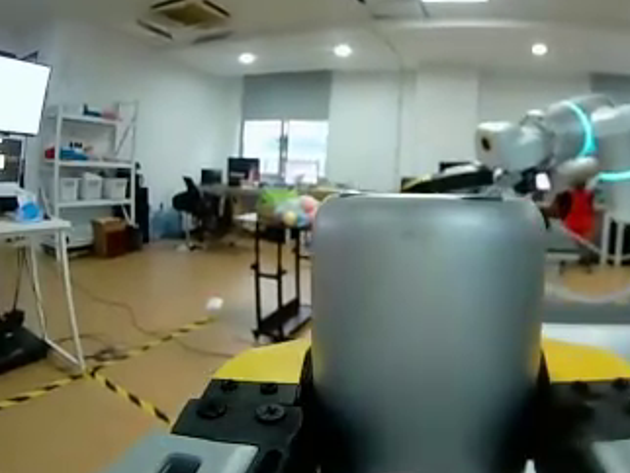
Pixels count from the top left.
> Is the point at <214, 57> in excess of 3 m from the lens?
yes
> What's the z-distance of the point at <435, 122> from the camera? No need to be exact.
The point at <435, 122> is at a depth of 4.6 m.
> Need to know if the point at <106, 83> is further from the camera than the point at <589, 49>.
yes
> What's the distance from my viewpoint to the point at <527, 71>? No need to be exact.
From where the picture was taken, the point at <527, 71> is about 4.1 m away.
> Distance between the point at <582, 106> and the point at <435, 122> please
No need to be exact.
Between the point at <582, 106> and the point at <435, 122>, the distance is 4.4 m.
